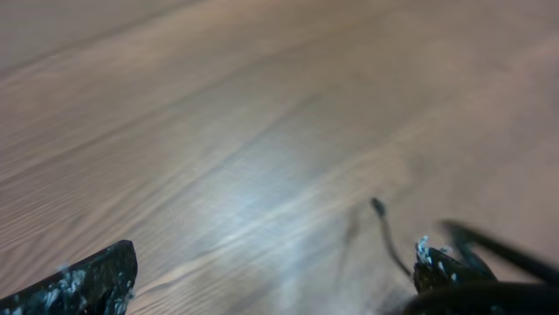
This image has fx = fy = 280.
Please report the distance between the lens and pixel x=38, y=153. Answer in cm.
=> about 37.2 cm
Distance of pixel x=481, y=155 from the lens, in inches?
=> about 17.1 in
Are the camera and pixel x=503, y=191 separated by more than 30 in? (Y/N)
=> N
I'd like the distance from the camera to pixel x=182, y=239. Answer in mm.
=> about 353 mm
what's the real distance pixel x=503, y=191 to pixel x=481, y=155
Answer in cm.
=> about 6.0 cm
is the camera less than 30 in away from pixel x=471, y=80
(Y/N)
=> Y
